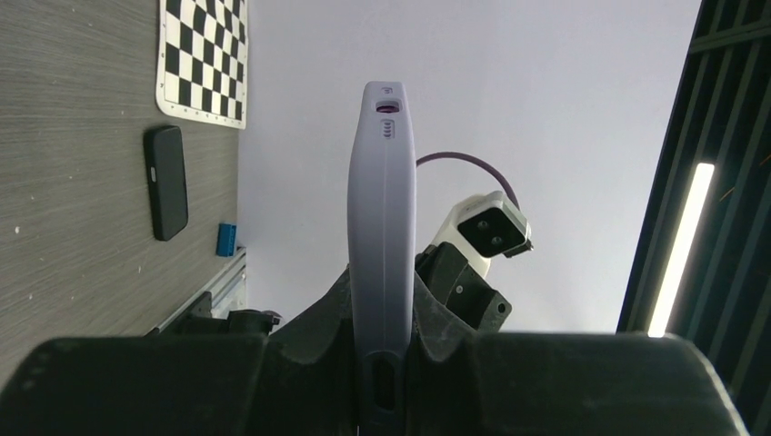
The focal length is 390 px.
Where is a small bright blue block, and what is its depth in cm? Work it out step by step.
Location: (225, 238)
Edges: (225, 256), (227, 224)
Apparent size = √((227 − 225)² + (256 − 224)²) = 32 px
Actual size ≈ 6.3 cm
Depth = focal length × actual size / apparent size = 390 × 6.3 / 32 = 76.8 cm
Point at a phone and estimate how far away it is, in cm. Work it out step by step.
Location: (165, 158)
Edges: (161, 127), (172, 237)
Apparent size = √((172 − 161)² + (237 − 127)²) = 111 px
Actual size ≈ 15.4 cm
Depth = focal length × actual size / apparent size = 390 × 15.4 / 111 = 54.1 cm
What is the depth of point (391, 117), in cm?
8.8
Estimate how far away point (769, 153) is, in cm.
180.9
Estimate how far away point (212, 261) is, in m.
0.732
